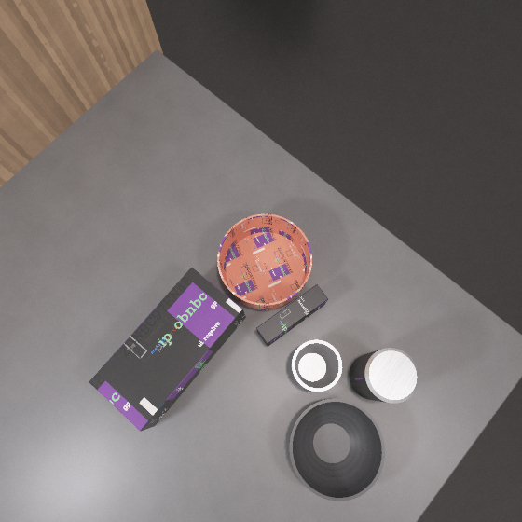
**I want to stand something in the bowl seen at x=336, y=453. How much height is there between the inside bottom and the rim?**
51 mm

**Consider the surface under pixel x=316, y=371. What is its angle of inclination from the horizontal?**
0°

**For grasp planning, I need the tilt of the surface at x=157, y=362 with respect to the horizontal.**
0°

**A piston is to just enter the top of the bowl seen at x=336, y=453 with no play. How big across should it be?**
117 mm

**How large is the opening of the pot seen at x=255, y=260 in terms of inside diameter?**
132 mm

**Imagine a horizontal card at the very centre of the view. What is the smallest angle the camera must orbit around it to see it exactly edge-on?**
74°

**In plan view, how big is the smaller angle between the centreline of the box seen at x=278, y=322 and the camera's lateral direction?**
36°

